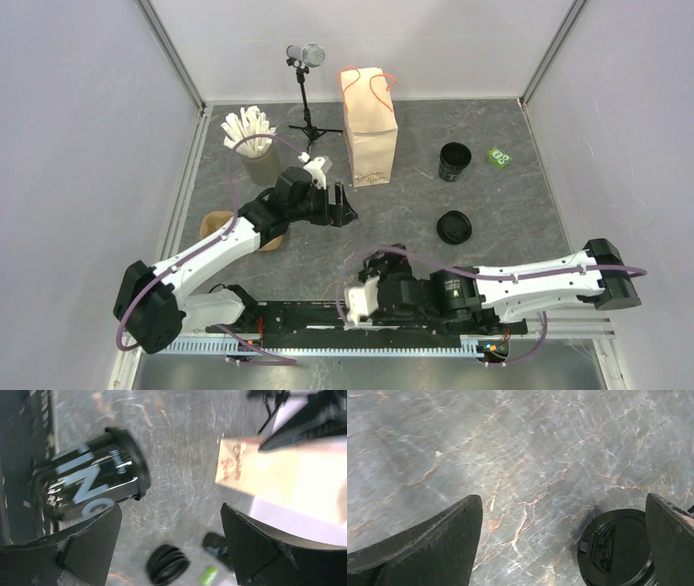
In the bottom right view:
Query: So how far is the surface at (402, 489) from the single flat black lid seen at (616, 553)?
Result: 18.9 cm.
Query: What's the distance to the surface at (635, 452) from the camera position?
Result: 34.1 cm.
Query: How far is the single flat black lid seen at (616, 553) from me, looking through this camera?
Result: 27.9 cm.
Query: I want the one farther from the camera, the surface at (634, 572) or the surface at (691, 463).
Result: The surface at (691, 463).
